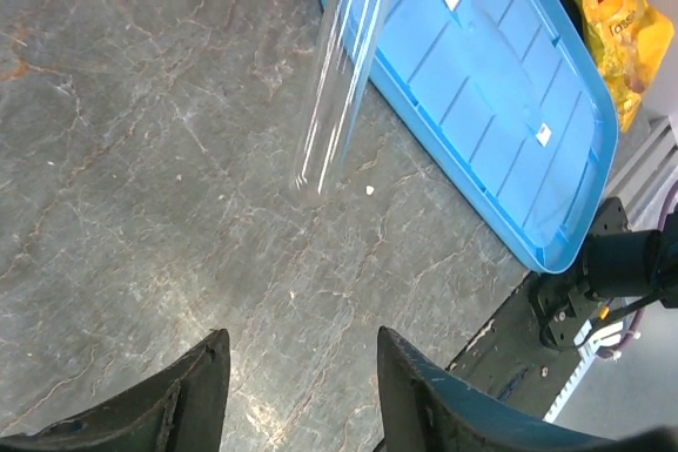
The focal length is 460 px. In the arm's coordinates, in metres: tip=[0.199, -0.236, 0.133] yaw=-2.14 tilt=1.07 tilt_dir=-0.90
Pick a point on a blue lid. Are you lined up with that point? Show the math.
Blue lid: at (494, 81)
Spot straight below the gripper: (191, 340)
Offset right in the picture ≈ 0.256 m
Offset up in the picture ≈ 0.222 m
Picture right, in the arm's axes = (cos(yaw), sin(yaw)) = (cos(-2.14), sin(-2.14)) = (-0.539, -0.842)
Picture up, in the arm's axes = (-sin(yaw), cos(yaw)) = (0.842, -0.539)
Move = offset right * picture right + offset up * picture up = 0.256 * (-0.539, -0.842) + 0.222 * (0.842, -0.539) = (0.049, -0.335) m
New position = tip + move = (0.199, -0.236) + (0.049, -0.335) = (0.248, -0.571) m
Distance to move = sqrt(0.049^2 + (-0.335)^2) = 0.339 m
Lined up (within 0.02 m)? 0.339 >= 0.02, so no
